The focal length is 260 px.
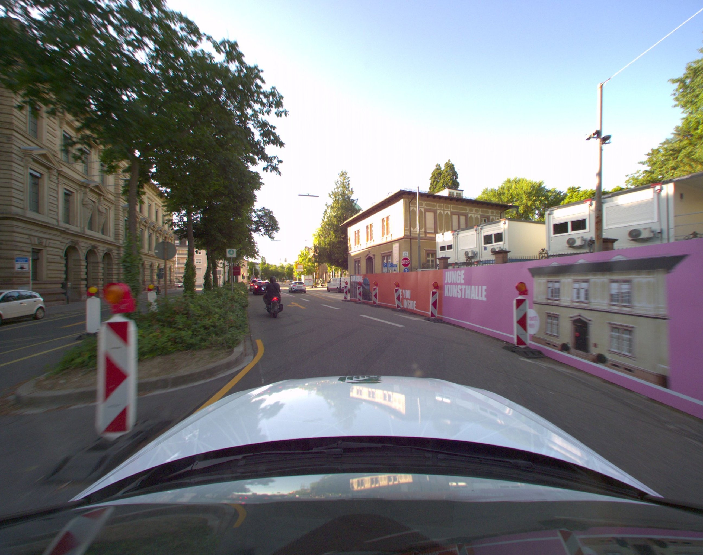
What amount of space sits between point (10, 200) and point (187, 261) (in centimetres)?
1474

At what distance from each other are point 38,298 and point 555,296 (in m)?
21.1

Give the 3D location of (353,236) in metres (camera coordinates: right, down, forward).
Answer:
(-0.48, -5.90, 40.17)

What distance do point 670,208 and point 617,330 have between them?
12.6 m

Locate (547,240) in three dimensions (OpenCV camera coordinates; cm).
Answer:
(1138, -209, 1569)

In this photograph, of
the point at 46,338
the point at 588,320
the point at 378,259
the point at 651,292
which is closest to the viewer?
the point at 651,292

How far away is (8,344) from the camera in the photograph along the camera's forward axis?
6967mm

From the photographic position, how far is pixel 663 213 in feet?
37.4

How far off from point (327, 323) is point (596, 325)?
270 inches

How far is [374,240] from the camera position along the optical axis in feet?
110

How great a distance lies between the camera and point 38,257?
18035mm

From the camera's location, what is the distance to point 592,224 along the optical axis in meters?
13.8

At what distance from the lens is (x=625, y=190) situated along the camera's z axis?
12.6m

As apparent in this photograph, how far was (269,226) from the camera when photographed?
73.8ft

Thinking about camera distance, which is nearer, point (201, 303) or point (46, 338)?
point (201, 303)

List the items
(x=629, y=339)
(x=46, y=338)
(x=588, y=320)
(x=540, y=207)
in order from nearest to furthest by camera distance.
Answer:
(x=629, y=339), (x=588, y=320), (x=46, y=338), (x=540, y=207)

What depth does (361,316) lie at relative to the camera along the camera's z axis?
1080 centimetres

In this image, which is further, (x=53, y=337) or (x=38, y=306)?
(x=38, y=306)

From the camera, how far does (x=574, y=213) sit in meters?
14.5

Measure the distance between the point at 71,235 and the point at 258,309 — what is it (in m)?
20.5

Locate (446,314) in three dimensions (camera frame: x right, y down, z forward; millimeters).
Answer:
(3345, 1409, 9768)

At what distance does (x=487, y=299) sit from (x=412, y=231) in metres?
20.7

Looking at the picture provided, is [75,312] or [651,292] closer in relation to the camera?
[651,292]
